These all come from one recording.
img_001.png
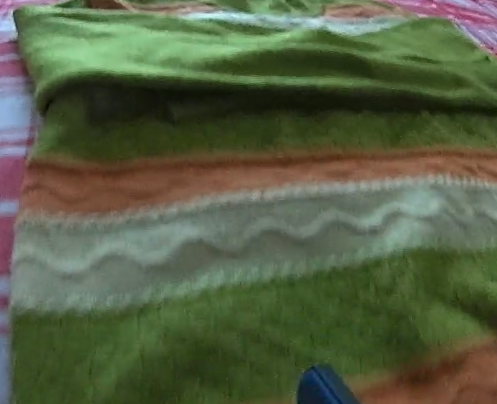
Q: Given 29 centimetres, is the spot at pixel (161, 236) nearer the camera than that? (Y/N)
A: Y
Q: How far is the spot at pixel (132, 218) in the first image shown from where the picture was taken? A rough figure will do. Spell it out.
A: seventeen centimetres
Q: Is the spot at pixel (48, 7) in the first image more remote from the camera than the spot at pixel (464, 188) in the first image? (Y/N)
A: Y
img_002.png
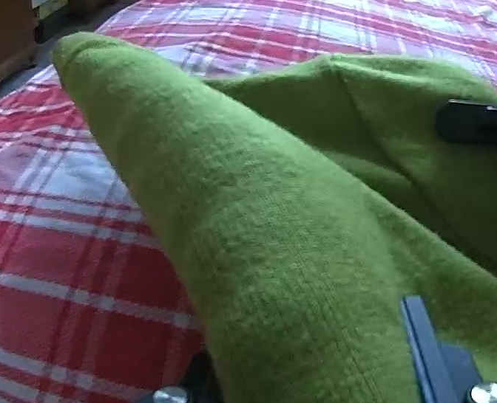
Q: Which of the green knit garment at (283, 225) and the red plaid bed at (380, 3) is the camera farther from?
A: the red plaid bed
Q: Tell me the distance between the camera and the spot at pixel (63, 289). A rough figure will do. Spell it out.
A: twenty-one centimetres
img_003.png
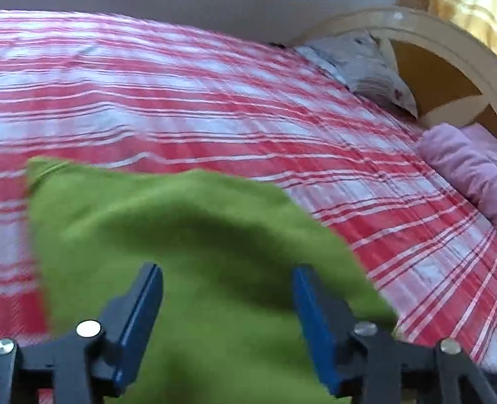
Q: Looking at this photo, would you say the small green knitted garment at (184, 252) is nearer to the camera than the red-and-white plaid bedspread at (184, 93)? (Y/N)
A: Y
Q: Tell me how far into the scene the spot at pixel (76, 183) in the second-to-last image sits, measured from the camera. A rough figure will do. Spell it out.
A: twenty-six centimetres
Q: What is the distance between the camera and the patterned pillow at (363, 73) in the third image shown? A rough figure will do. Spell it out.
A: one hundred nine centimetres
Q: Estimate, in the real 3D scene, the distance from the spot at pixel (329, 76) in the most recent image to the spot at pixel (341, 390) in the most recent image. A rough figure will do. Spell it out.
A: one hundred twenty-seven centimetres
